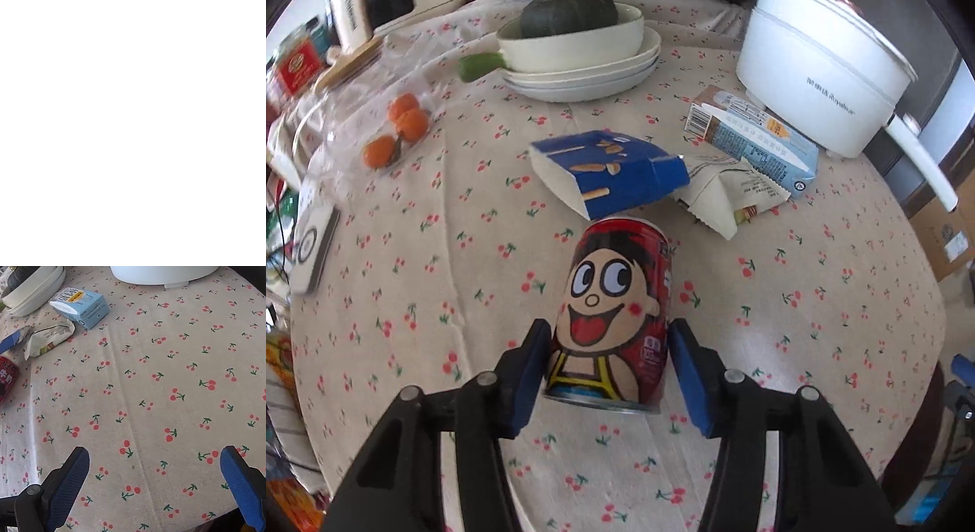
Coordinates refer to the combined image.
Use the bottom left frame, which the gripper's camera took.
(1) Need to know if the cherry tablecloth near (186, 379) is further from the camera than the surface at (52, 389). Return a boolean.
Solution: False
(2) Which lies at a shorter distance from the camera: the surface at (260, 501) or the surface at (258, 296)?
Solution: Pretty sure it's the surface at (260, 501).
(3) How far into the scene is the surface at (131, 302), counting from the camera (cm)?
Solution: Estimated at 29.1 cm.
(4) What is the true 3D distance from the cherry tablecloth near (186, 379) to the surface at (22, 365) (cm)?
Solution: 27.9 cm
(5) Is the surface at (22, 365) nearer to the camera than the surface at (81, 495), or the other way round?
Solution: Should be the surface at (81, 495).
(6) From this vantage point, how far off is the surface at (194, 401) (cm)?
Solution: 18.8 cm.
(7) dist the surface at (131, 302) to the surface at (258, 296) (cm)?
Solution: Roughly 20.8 cm.
